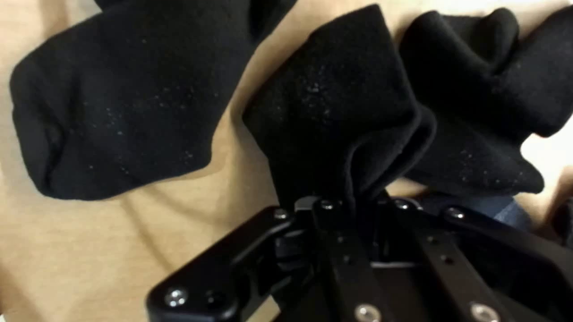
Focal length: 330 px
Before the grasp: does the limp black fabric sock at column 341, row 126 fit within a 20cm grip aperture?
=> yes
